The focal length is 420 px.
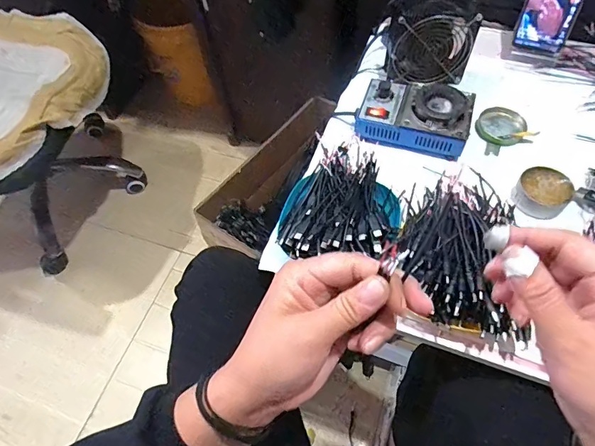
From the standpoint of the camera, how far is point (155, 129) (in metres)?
1.400

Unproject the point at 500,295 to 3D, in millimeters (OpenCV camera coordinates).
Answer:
(133, 47, 271)

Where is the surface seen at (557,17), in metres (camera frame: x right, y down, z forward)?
(0.391, -0.309, 0.625)

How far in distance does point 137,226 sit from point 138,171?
16.0 cm

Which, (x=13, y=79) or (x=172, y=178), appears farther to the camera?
(x=172, y=178)

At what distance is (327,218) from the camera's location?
46.2cm

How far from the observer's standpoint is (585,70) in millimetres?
647

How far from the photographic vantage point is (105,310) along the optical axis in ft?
3.320

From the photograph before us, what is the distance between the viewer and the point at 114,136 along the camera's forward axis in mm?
1364

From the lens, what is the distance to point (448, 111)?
558 millimetres

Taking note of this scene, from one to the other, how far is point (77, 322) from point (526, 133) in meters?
1.041

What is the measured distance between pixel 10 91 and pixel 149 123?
0.542 meters

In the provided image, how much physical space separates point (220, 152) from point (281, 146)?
349 mm

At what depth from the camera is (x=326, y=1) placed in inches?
33.02

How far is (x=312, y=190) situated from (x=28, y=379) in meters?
0.879

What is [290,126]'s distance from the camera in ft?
3.214

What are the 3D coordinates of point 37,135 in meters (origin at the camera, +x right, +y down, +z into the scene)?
(-0.514, -0.173, 0.822)

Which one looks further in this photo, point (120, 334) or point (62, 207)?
point (62, 207)

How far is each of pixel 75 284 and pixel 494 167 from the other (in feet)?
3.378

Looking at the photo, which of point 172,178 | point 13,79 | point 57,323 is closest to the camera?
point 13,79

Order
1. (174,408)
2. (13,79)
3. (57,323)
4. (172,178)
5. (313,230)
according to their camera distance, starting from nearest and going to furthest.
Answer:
(174,408), (313,230), (13,79), (57,323), (172,178)

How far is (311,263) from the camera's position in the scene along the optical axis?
0.263m

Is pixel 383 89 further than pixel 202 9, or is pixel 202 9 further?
pixel 202 9
